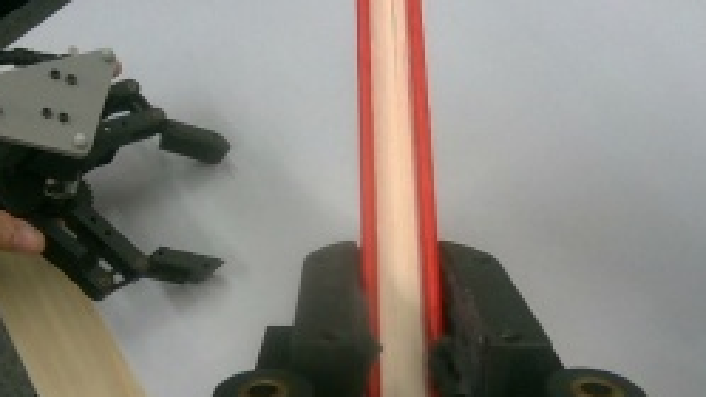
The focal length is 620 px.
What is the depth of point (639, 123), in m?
0.351
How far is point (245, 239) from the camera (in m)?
0.377
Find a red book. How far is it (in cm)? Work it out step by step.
Position in the image: (395, 123)
Opposite edges: (364, 250), (438, 248)
Size in the image = √((438 − 364)² + (250 − 248)²) = 74 px
Physical size ≈ 1.2 cm
Depth = focal length × physical size / size in the image = 620 × 1.2 / 74 = 10.1 cm
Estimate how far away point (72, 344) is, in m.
0.393
